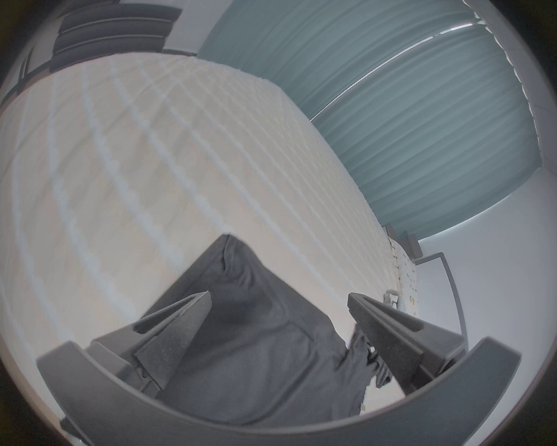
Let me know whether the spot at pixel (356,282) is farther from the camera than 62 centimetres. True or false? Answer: false
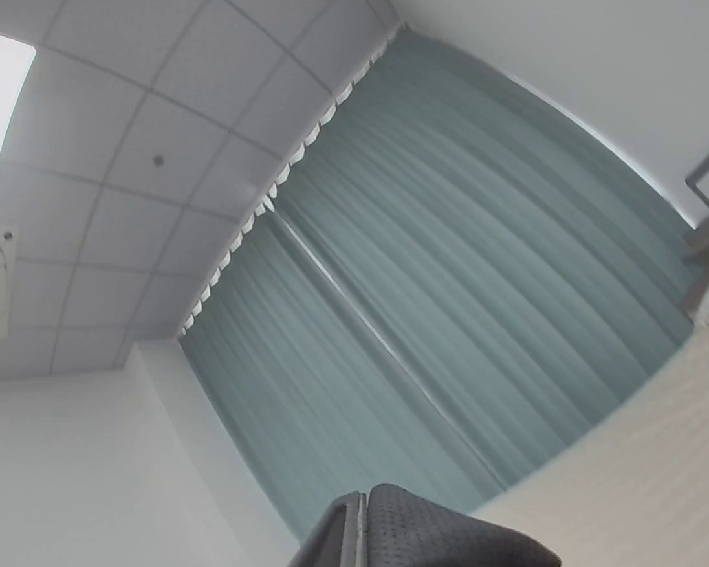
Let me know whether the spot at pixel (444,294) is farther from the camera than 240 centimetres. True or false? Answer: false
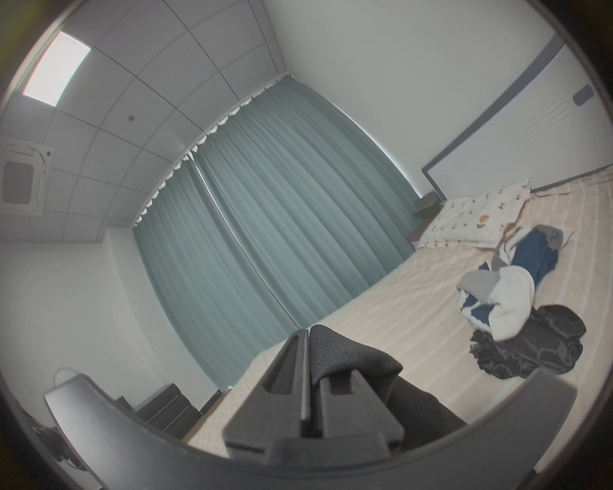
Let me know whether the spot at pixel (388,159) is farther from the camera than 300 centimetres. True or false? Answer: false
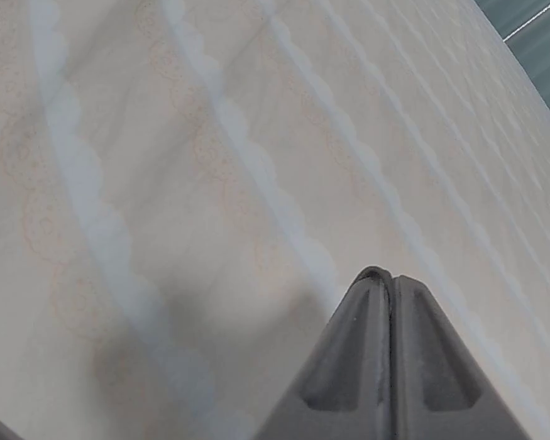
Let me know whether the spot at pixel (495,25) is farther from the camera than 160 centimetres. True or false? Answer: false
